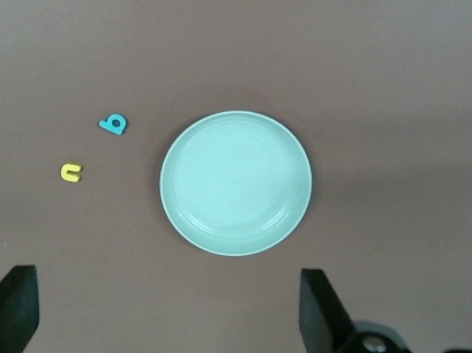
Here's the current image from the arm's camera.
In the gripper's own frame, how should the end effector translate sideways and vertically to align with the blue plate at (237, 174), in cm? 6.2 to the right, then 7.0 down
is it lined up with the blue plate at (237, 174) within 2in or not no
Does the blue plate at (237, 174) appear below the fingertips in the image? no
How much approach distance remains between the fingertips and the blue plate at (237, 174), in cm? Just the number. 43.3
